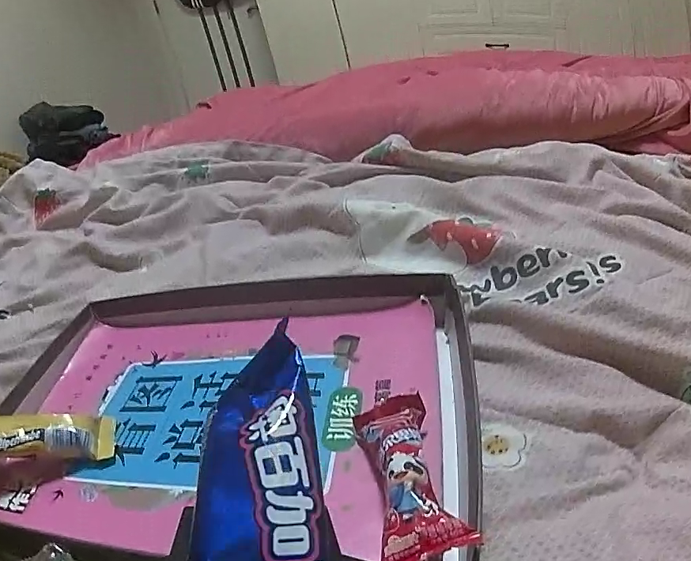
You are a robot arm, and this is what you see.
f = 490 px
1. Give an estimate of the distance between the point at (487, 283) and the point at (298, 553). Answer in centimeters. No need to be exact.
32 cm
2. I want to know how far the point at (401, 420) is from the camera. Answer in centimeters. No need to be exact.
22 cm
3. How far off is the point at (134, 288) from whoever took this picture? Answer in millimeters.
438 mm
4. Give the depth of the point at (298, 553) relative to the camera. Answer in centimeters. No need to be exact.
8 cm
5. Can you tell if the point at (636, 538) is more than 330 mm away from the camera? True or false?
false
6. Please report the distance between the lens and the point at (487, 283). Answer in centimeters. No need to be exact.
37 cm
